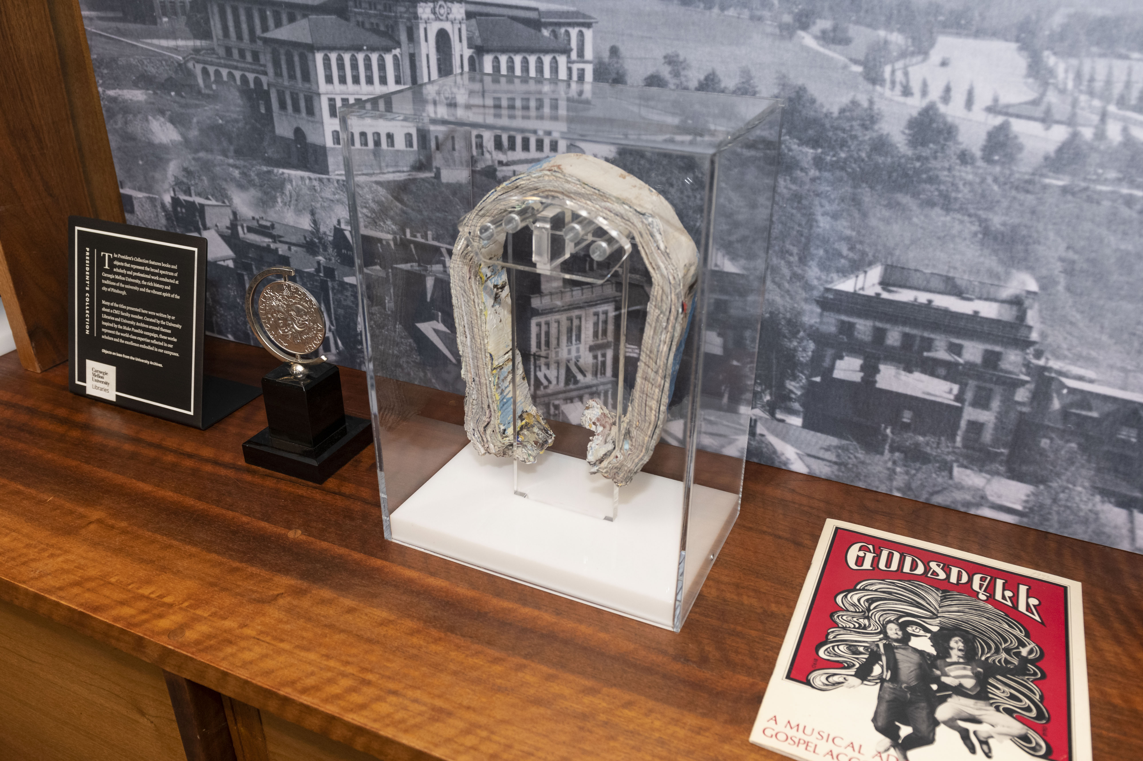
Operator: The white acrylic base located at (568, 530) and the tony award medallion located at (300, 386): distance?
Robot: About 26.5 cm, straight-line.
Operator: Now determine: the white acrylic base located at (568, 530) or the black informational placard located at (144, 322), which is farther from the camera?
Robot: The black informational placard is deeper.
Operator: From the camera, how far is the tony award medallion located at (300, 386)?
Robot: I'd say 97.9 cm.
Operator: Which of the two, point (978, 10) or point (879, 517), is further from the camera?
Robot: Point (879, 517), I'd say.
Operator: Camera distance of the clear acrylic display case located at (562, 329)?
Robot: The clear acrylic display case located at (562, 329) sits about 89.2 cm away.
Operator: is point (1045, 546) further away than 37 cm from cam
Answer yes or no.
Robot: yes
Operator: What's the camera depth reading for point (337, 502)?
Robot: Roughly 97.0 cm.
